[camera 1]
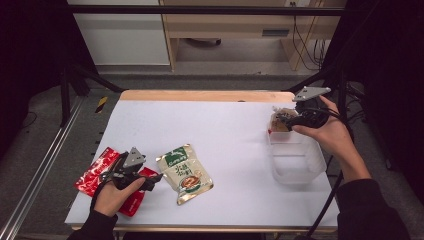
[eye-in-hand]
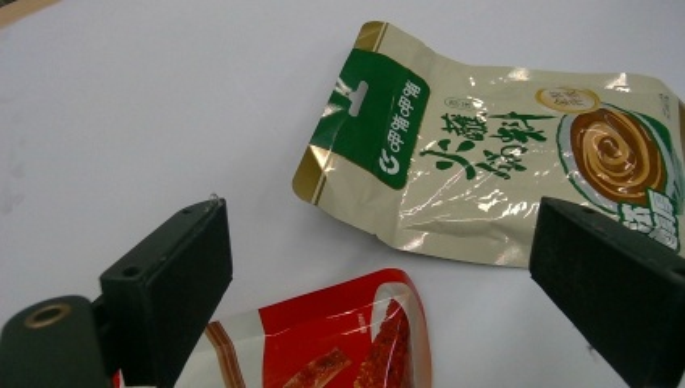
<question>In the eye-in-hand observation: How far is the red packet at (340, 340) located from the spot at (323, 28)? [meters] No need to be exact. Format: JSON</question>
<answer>{"estimate_m": 0.21}</answer>
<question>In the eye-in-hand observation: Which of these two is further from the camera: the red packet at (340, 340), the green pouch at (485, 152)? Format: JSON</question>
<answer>{"estimate": "green pouch"}</answer>
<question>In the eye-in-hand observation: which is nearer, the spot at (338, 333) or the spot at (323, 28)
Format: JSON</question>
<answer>{"estimate": "spot at (338, 333)"}</answer>
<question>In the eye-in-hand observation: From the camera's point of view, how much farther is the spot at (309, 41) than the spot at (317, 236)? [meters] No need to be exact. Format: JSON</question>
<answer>{"estimate_m": 0.07}</answer>
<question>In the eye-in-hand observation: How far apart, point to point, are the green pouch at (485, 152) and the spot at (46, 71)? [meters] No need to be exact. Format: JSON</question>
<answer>{"estimate_m": 0.29}</answer>
